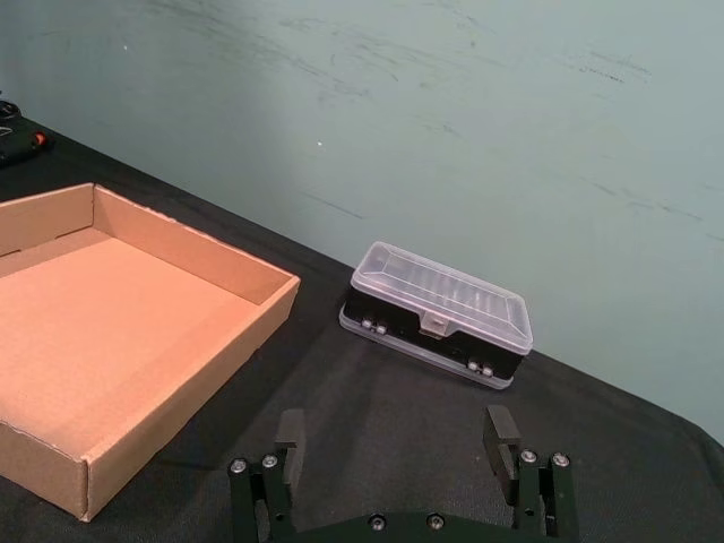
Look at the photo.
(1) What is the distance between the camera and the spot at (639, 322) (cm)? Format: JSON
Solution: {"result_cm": 65.0}
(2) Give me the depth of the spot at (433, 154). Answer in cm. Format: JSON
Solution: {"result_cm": 66.6}
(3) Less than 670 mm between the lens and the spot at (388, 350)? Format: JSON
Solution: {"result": true}
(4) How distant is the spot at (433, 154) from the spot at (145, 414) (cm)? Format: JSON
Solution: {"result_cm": 56.5}
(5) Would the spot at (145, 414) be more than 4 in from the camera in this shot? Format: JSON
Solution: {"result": true}
